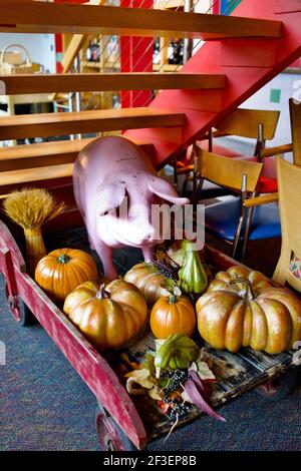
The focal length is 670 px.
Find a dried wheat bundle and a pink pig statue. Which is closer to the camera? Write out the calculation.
Dried wheat bundle: at (32, 218), depth ≈ 297.3 cm
Pink pig statue: at (111, 189), depth ≈ 261.8 cm
Comparison: 261.8 < 297.3
Closer to the camera: pink pig statue
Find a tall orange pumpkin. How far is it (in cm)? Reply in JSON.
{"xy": [64, 272], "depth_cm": 270.8}
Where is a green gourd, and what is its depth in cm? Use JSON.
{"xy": [192, 271], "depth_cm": 264.3}
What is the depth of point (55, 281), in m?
2.70
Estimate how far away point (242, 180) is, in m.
2.93
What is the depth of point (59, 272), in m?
2.70
